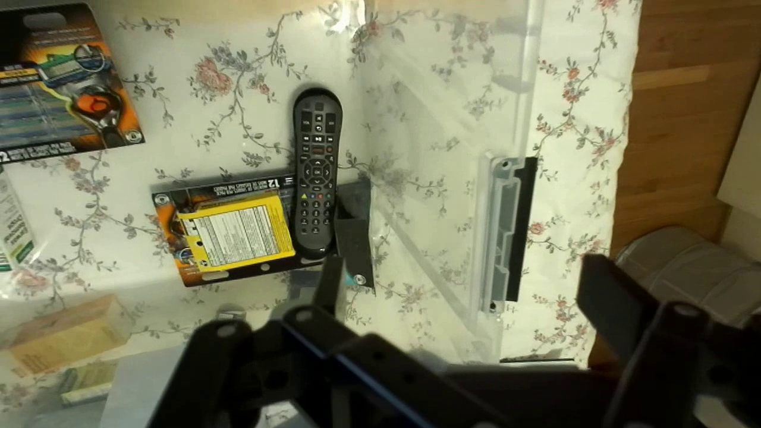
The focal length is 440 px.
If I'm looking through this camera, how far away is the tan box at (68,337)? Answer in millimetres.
512 millimetres.
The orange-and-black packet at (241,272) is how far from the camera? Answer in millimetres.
543 millimetres.
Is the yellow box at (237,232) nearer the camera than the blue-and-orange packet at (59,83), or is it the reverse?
The blue-and-orange packet.
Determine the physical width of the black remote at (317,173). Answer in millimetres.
46 millimetres.
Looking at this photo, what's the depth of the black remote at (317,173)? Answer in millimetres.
483 millimetres.
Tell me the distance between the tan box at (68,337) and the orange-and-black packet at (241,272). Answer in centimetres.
20.8 centimetres.
